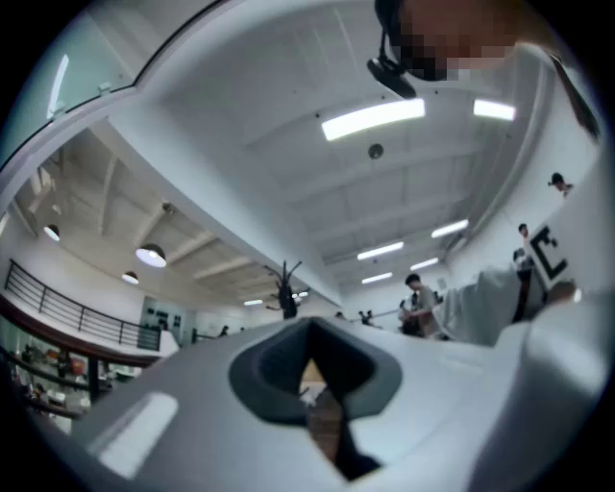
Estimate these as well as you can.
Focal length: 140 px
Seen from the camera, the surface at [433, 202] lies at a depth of 90.8 inches.
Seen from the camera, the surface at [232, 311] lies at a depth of 168.2 inches.
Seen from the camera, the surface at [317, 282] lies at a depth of 114.3 inches.
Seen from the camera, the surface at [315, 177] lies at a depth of 76.0 inches.
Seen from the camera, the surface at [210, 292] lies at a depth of 149.1 inches.
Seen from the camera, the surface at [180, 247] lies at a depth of 98.0 inches.
